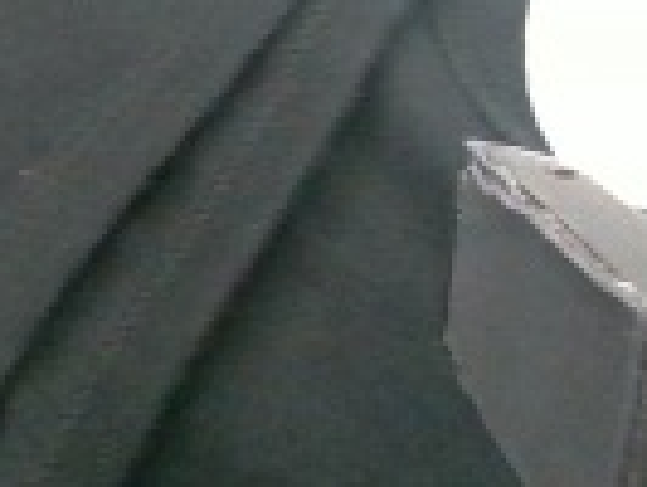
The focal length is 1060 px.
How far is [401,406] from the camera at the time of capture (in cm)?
14.3

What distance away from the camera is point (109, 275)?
0.15 metres

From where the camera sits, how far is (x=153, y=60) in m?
0.16

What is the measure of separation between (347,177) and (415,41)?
0.03 m

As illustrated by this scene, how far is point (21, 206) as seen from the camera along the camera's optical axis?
0.488ft

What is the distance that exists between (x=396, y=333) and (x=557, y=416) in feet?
0.20

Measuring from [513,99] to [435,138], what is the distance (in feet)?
0.05

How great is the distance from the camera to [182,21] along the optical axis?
0.17 m

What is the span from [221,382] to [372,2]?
6.5 cm

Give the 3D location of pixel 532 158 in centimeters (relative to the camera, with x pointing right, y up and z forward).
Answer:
(1.9, 0.8, 10.6)

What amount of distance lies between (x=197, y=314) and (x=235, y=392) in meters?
0.01

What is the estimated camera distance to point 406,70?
165 mm

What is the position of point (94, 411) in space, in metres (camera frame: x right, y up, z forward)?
(-0.030, -0.022, 0.138)

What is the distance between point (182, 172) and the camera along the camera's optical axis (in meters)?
0.15

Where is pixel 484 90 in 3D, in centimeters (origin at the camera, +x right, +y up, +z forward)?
(2.3, 2.3, 16.5)

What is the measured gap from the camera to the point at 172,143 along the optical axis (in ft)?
0.51

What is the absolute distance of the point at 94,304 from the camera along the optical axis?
0.471 feet

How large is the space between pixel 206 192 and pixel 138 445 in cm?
3.9
